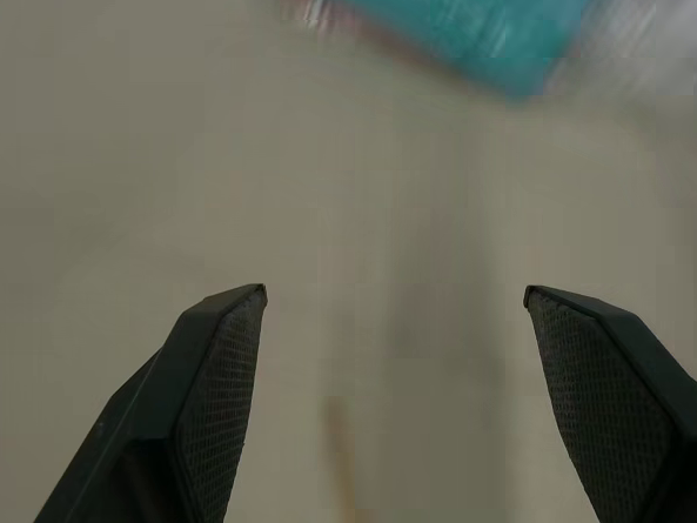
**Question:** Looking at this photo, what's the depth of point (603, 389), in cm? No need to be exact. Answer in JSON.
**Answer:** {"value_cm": 7}

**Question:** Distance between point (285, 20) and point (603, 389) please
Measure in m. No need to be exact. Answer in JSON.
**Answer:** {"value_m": 0.38}

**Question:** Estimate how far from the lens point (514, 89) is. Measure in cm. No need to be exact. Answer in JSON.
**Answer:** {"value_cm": 35}

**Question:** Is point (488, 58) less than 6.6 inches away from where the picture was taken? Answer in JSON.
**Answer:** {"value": false}

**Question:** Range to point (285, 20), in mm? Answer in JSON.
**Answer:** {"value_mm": 370}

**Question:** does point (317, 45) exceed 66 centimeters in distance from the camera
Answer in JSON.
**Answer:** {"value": false}

